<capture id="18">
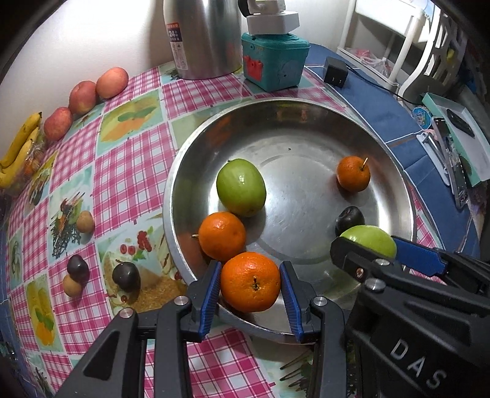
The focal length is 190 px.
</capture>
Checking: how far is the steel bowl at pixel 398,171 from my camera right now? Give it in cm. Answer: 14.5 cm
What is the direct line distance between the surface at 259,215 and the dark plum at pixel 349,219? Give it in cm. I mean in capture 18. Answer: 7.7 cm
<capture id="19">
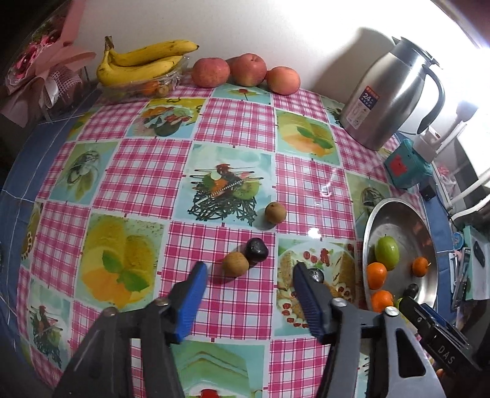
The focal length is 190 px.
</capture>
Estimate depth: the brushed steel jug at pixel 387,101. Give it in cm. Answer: 22.2 cm
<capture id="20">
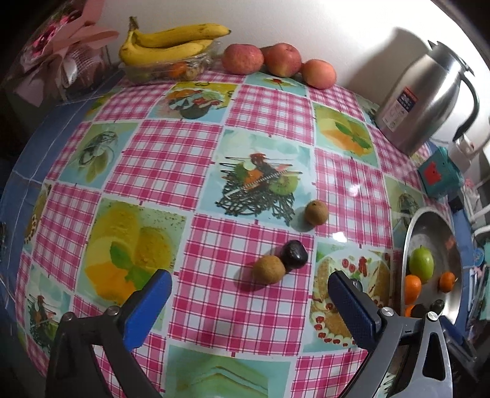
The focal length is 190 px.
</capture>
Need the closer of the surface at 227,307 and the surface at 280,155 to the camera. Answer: the surface at 227,307
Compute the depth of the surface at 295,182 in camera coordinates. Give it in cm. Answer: 20.1 cm
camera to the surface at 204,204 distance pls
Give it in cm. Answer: 18.1 cm
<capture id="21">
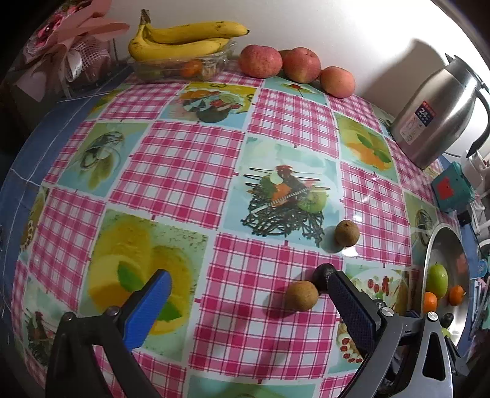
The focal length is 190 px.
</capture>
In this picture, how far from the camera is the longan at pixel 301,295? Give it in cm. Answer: 12.5 cm
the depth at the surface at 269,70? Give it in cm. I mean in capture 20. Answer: 28.9 cm
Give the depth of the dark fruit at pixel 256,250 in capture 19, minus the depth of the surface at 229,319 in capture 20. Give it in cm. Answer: 3.8 cm
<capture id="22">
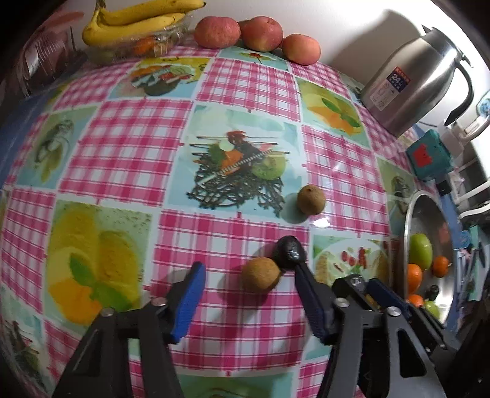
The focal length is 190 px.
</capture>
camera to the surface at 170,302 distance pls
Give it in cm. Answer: 7.3 cm
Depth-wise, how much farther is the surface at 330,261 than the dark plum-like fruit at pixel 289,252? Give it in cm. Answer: 2.8 cm
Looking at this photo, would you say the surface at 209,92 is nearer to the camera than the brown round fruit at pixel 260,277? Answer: no
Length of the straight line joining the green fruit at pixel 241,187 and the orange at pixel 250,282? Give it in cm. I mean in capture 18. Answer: 6.7 cm
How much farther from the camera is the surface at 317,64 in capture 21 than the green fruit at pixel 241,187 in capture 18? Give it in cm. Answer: 11.3 cm
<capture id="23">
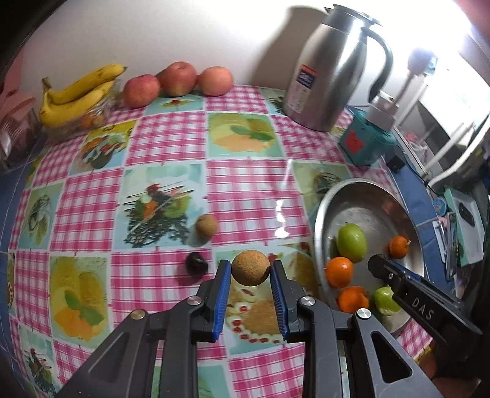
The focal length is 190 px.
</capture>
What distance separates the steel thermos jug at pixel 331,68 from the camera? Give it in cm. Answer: 21.4 cm
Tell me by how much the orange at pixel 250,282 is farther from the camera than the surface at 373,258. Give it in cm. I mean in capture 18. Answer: 2.5 cm
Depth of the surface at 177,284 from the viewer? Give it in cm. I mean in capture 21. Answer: 13.6 cm
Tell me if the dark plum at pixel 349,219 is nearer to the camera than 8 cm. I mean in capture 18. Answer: no
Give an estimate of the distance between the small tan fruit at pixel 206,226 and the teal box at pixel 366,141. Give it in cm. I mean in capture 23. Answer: 28.5 cm
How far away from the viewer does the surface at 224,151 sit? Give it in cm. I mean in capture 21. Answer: 19.2 cm
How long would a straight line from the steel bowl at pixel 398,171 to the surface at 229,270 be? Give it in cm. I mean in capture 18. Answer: 18.8 cm
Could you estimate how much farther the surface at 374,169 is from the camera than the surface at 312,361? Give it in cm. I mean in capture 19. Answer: 13.8 cm
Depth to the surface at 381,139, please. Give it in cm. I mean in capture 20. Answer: 26.5 cm
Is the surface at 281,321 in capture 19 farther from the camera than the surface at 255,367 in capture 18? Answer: yes
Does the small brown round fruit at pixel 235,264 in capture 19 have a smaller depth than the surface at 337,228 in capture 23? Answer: yes
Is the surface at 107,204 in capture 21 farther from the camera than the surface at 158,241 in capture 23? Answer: no
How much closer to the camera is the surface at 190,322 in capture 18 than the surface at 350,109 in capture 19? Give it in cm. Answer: 23.2 cm
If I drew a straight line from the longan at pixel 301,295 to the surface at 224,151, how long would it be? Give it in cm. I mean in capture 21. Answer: 15.7 cm
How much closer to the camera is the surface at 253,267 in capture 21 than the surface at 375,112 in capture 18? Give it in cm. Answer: 7.6 cm
